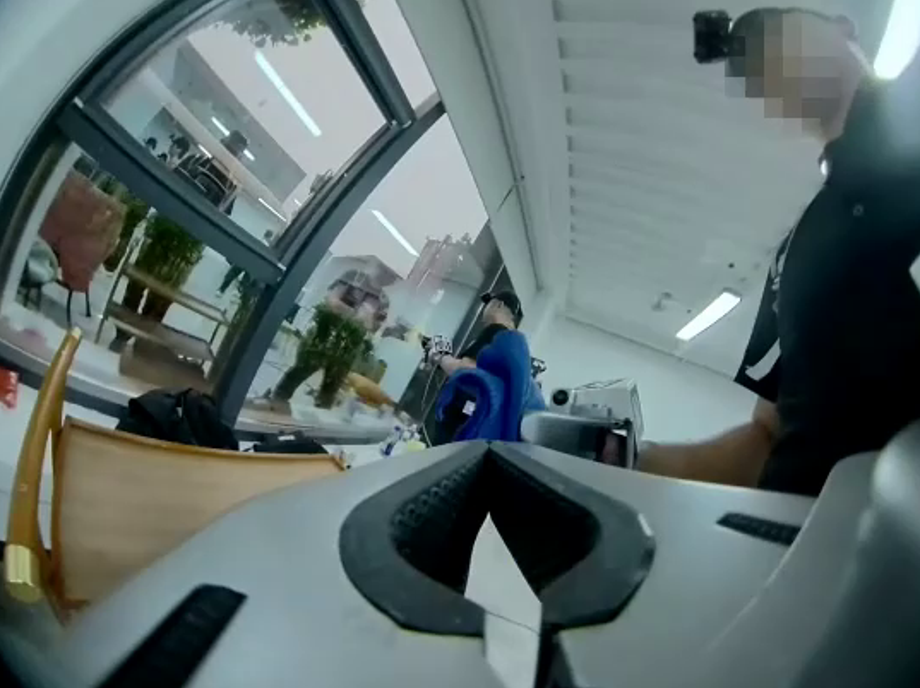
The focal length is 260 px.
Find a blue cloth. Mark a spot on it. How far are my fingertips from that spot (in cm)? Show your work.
Where the fingertips would meet: pixel (499, 436), depth ≈ 11.0 cm
Blue cloth: pixel (501, 387), depth ≈ 15.6 cm
Forward = object depth - fingertip depth = 15.6 - 11.0 = 4.6 cm
Right of the fingertips ≈ 0.4 cm
Down from the fingertips ≈ -1.0 cm
Straight-line distance = √(forward² + right² + down²) = √(4.6² + 0.4² + (-1.0)²) = 4.7 cm
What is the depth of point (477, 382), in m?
0.16
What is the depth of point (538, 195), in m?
1.97
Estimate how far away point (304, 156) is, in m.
0.71
